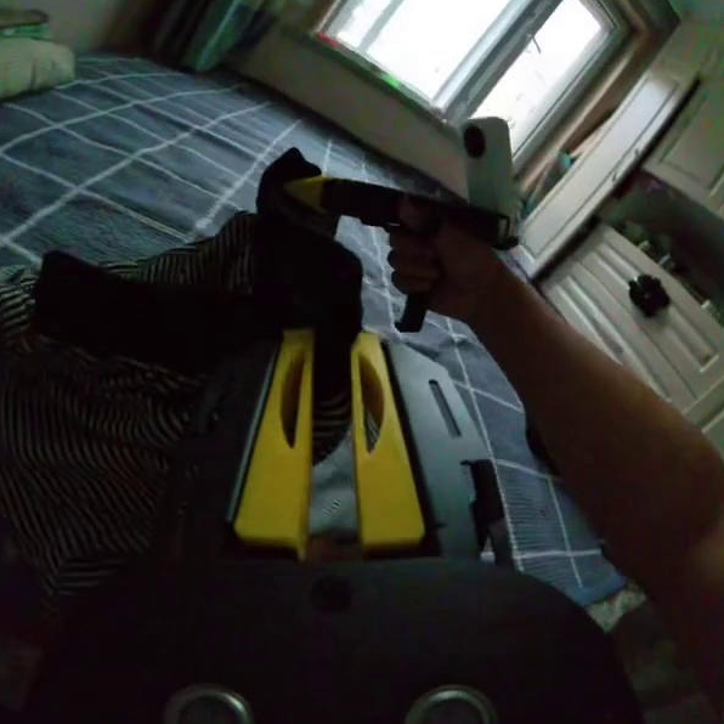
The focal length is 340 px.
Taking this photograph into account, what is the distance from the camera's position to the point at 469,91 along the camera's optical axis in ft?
7.006

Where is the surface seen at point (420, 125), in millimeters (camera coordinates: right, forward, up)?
(473, 2173, 1744)

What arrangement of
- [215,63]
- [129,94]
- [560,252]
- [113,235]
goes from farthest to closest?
[560,252] → [215,63] → [129,94] → [113,235]

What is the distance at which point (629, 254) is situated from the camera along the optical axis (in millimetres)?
1626

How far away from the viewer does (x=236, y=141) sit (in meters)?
0.976

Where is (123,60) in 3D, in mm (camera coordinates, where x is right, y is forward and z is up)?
(-1115, 956, 1417)

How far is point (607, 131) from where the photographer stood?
1.829 meters

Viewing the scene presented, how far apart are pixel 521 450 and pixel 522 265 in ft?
6.007

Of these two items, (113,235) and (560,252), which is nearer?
(113,235)

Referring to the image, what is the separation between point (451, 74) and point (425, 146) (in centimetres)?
78.3

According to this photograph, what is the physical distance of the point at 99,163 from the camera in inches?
19.36

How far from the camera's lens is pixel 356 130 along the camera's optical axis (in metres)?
2.145

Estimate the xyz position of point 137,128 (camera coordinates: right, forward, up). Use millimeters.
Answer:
(-601, 662, 625)

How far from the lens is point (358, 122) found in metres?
2.102

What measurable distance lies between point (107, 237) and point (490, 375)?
0.956m

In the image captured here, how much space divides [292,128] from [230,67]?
31.72 inches

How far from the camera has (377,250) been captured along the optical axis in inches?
40.54

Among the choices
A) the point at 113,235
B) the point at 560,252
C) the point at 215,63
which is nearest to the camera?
the point at 113,235

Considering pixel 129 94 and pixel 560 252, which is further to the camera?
pixel 560 252

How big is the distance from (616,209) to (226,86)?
8.432 ft

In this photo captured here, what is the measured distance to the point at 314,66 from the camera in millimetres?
1765

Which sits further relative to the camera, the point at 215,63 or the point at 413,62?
the point at 413,62

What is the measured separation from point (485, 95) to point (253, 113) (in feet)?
6.348
